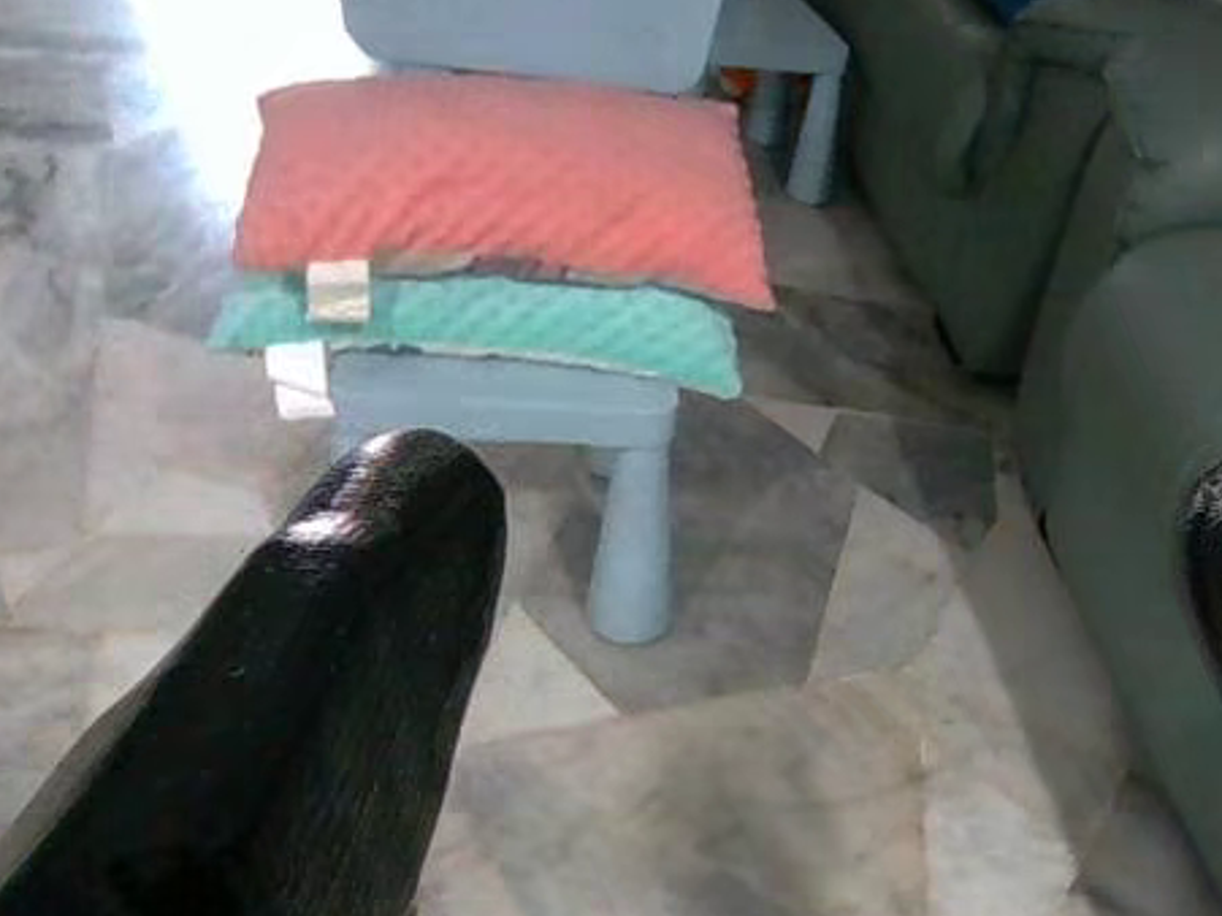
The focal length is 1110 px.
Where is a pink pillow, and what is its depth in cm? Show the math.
Position in the image: (621, 185)
Endpoints: (256, 163), (755, 201)
Span in the image = sqrt((755 - 256)^2 + (201 - 163)^2) = 500 px
Real span: about 41.2 cm
Depth = focal length * real span / span in the image = 1110 * 41.2 / 500 = 91.5 cm
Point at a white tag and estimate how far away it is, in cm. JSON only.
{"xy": [340, 285], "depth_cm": 86.9}
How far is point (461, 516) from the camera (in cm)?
9.4
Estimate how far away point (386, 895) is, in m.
0.08
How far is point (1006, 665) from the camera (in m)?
1.18
